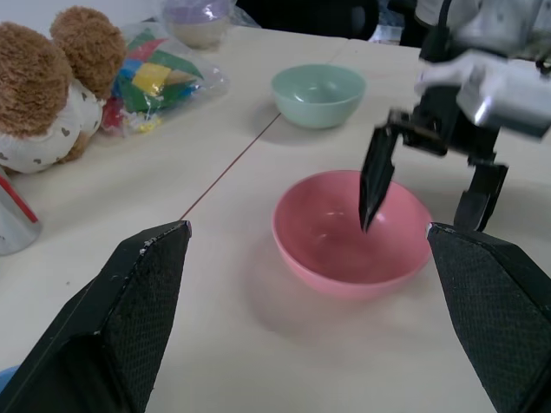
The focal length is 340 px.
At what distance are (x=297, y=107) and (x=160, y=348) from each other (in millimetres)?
390

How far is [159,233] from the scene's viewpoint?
3.23 inches

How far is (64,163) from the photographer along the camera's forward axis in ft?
1.384

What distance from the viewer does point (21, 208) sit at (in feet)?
1.054

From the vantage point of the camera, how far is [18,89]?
0.302 meters

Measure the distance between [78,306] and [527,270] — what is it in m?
0.087

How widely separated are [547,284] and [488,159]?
0.192 metres

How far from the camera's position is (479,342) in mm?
76

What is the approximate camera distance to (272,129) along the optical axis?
47.5cm

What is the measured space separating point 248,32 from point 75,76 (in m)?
0.487

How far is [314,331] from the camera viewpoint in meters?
0.261

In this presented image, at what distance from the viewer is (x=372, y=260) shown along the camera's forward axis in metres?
0.295

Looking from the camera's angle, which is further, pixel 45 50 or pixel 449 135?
pixel 45 50

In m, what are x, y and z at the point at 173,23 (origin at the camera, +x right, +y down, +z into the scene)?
(-0.190, -0.341, 0.632)

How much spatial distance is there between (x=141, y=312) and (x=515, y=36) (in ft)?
0.856

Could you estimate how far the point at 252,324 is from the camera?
0.266 metres

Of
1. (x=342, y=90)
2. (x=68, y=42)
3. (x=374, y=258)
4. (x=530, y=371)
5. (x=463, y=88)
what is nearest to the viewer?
(x=530, y=371)

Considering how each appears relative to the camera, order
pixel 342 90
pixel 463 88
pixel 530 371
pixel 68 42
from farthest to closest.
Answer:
pixel 342 90 > pixel 68 42 > pixel 463 88 > pixel 530 371

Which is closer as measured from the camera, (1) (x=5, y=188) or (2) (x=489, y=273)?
(2) (x=489, y=273)

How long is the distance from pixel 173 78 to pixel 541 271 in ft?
1.637

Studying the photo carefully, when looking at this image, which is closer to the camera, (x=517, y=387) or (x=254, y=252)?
(x=517, y=387)

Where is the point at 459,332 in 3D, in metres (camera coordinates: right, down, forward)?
(0.046, 0.032, 0.085)

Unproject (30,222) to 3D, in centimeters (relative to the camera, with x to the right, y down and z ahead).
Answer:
(-24.0, 1.6, 33.2)
